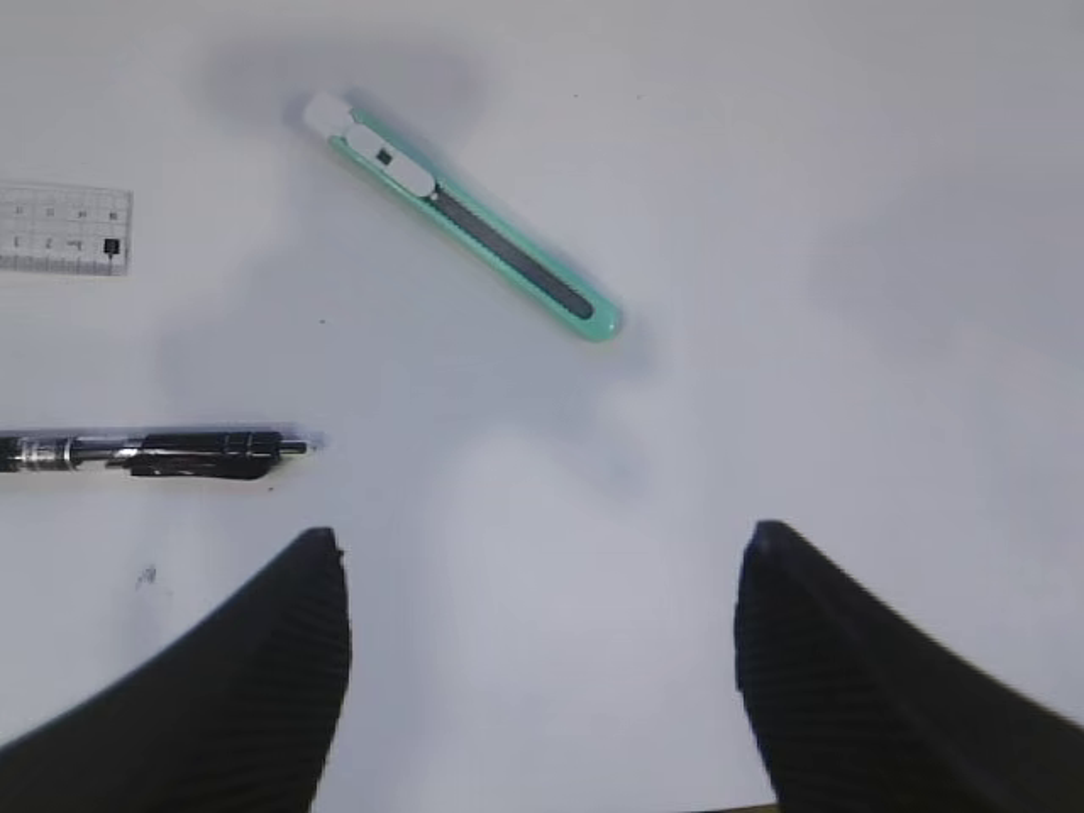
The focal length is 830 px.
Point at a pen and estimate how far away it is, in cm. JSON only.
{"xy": [227, 456], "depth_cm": 27.5}
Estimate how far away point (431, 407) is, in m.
0.288
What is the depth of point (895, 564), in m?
0.289
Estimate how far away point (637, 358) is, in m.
0.290
